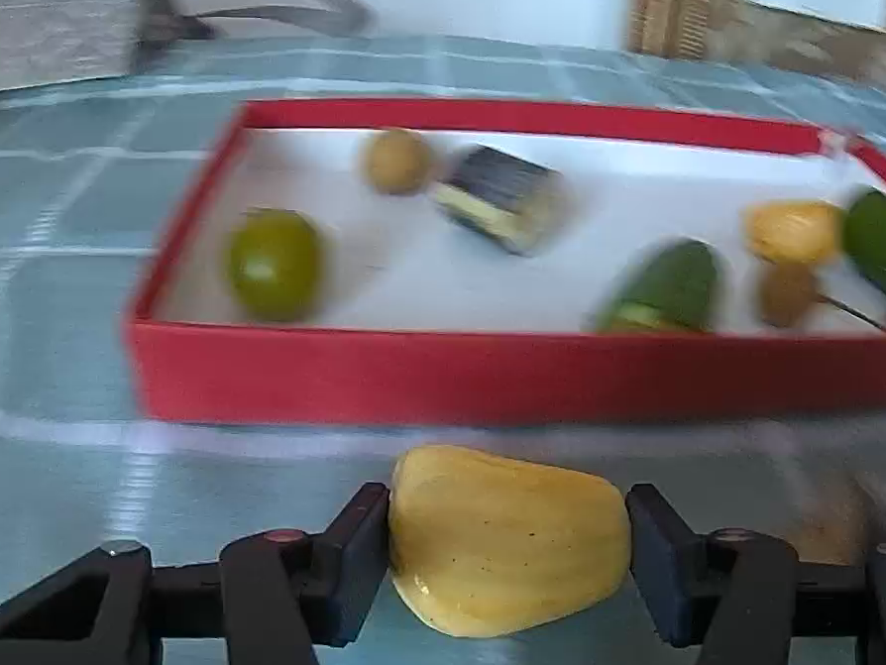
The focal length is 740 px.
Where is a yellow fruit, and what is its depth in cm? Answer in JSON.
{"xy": [497, 545], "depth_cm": 13.2}
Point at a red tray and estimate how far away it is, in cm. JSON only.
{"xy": [194, 371], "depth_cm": 17.9}
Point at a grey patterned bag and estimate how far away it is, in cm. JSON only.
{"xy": [7, 4], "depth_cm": 39.0}
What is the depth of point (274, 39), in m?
0.560
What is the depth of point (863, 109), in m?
0.581
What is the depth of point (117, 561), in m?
0.087
